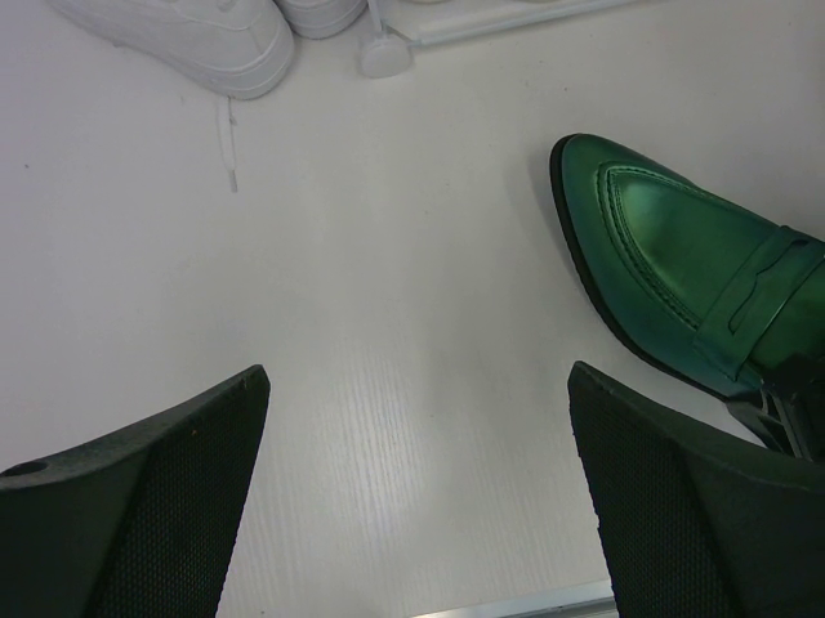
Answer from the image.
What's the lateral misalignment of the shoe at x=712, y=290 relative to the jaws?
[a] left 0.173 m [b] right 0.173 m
b
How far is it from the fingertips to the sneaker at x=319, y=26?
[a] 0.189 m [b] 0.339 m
b
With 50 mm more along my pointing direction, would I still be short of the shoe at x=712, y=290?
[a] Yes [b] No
a
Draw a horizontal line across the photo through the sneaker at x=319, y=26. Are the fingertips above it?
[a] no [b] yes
a
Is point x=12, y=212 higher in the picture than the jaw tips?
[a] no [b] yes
b
